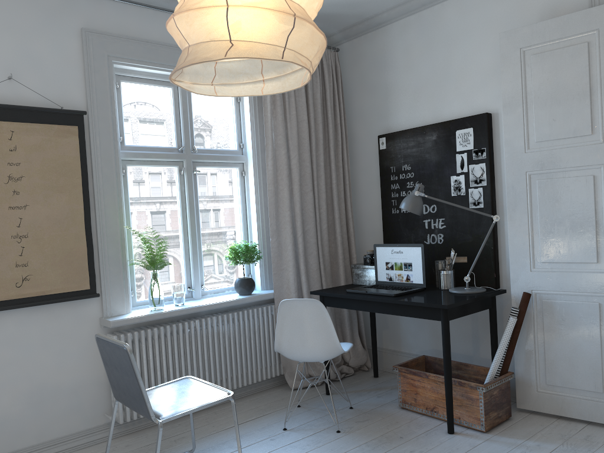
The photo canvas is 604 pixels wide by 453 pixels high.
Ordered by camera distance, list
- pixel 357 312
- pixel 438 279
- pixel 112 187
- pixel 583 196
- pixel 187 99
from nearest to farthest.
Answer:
pixel 583 196, pixel 112 187, pixel 438 279, pixel 187 99, pixel 357 312

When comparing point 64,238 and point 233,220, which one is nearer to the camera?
point 64,238

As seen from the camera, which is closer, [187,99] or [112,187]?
[112,187]

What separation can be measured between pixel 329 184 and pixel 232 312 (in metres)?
1.31

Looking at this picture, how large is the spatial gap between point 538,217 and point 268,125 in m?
1.94

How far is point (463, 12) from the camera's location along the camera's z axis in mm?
3565

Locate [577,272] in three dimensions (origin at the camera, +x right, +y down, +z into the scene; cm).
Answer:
(158, 21, 301)

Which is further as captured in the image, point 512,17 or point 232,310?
point 232,310

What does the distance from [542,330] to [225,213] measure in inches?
91.6

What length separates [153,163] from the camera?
360cm

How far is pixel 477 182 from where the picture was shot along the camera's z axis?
3513 millimetres

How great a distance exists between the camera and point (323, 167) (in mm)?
4164

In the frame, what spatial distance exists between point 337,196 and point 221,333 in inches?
56.0

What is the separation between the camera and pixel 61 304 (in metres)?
3.11

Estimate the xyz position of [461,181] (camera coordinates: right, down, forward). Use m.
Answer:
(1.10, -0.37, 3.60)

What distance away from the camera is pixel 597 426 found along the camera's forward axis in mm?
2987

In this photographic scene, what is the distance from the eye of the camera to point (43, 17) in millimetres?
3067

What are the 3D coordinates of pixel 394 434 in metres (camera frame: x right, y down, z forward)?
(0.54, 1.16, 3.05)

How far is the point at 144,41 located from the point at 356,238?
2.24 metres

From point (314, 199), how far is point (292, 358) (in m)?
1.38

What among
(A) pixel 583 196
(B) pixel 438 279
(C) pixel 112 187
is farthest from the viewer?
(B) pixel 438 279

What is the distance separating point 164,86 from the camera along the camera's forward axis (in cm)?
367

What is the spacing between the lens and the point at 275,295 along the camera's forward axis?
3898 mm
